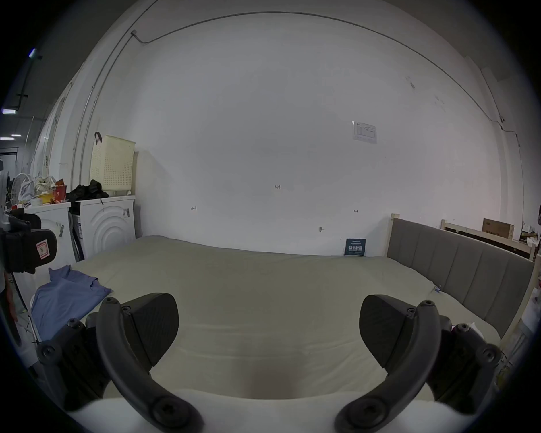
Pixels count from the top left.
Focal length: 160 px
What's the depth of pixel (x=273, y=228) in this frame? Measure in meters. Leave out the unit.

1.174

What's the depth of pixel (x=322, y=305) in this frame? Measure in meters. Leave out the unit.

0.544

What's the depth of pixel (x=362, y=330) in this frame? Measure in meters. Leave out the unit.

0.072

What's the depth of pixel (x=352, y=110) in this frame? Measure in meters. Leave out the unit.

1.015

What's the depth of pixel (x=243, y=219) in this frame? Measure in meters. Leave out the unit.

1.176

